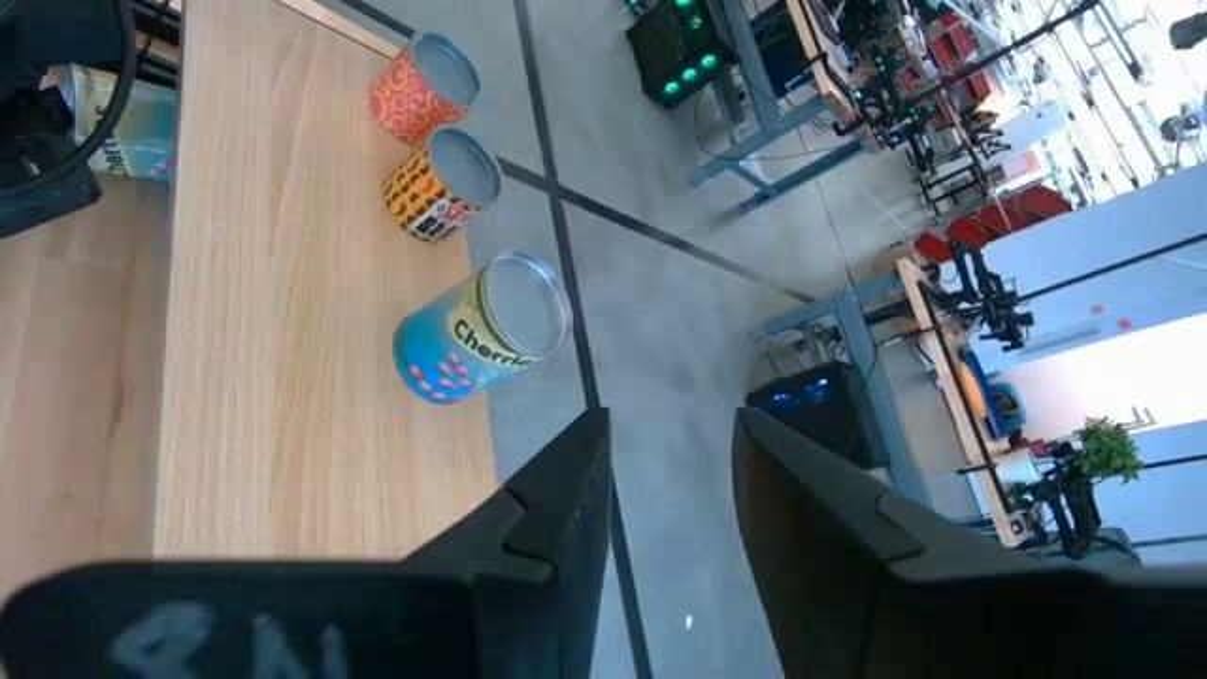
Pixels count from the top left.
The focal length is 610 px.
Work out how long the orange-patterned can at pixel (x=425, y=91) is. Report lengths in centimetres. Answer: That's around 8.1 centimeters.
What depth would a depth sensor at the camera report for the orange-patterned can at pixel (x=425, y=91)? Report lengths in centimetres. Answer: That's 42.7 centimeters.
